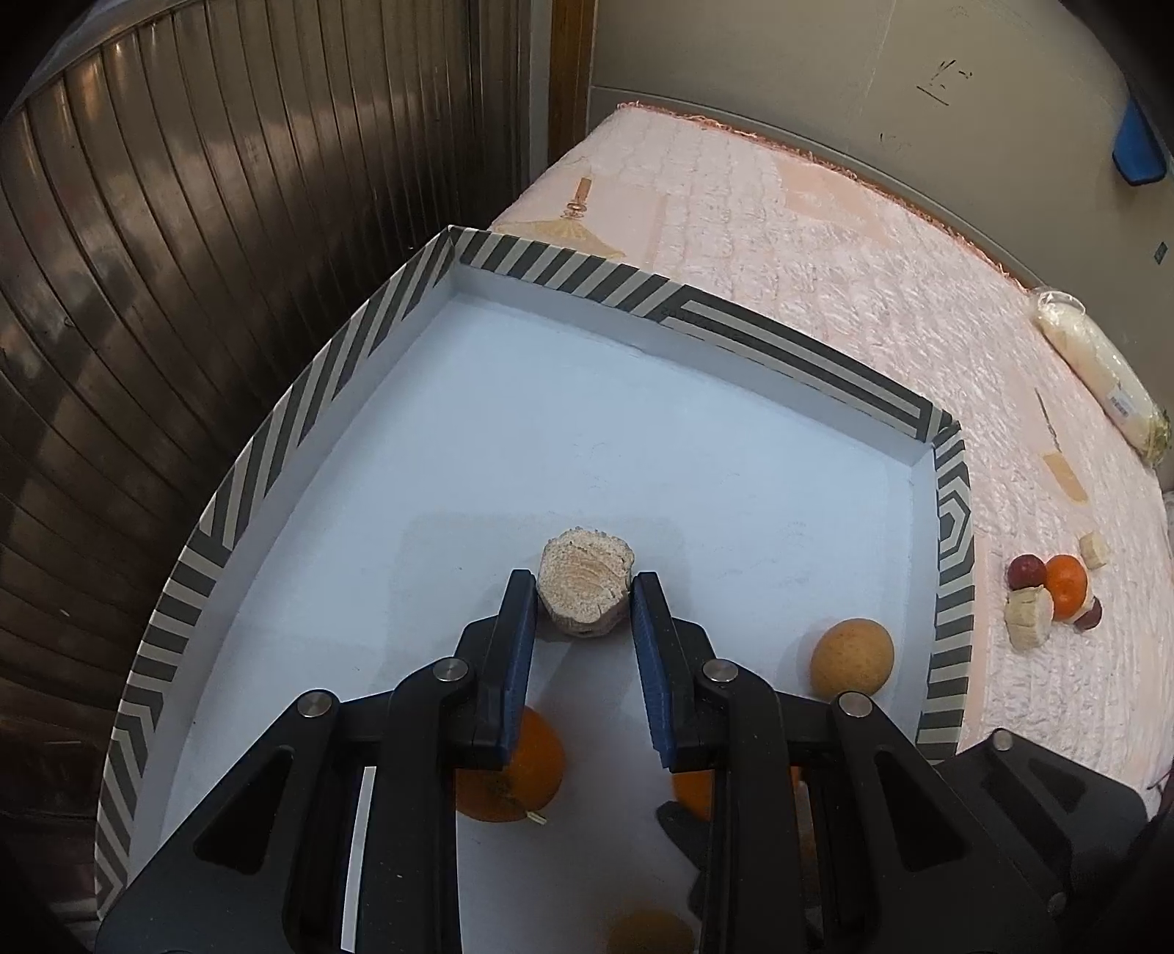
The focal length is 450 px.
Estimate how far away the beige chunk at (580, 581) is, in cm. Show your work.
Real size ≈ 2.3 cm
Edges: (538, 576), (628, 588)
Apparent size = √((628 - 538)² + (588 - 576)²) = 91 px
Distance from the camera = focal length × real size / apparent size = 450 × 2.3 / 91 = 11.4 cm
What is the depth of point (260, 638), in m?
0.112
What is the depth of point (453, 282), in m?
0.177
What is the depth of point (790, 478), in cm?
15.4
